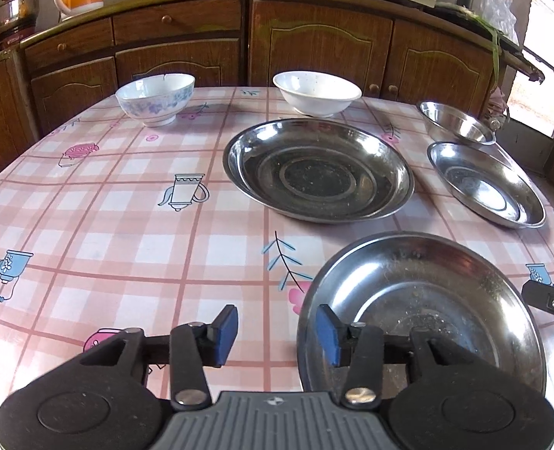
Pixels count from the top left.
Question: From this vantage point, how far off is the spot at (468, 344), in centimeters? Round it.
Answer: 18 cm

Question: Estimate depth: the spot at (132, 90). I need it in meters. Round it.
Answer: 0.40 m

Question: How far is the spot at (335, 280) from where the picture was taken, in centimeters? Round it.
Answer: 20 cm

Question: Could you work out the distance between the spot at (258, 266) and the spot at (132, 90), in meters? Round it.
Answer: 0.38 m

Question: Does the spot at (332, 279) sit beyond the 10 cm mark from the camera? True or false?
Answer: True

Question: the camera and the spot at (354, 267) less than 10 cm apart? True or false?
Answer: False

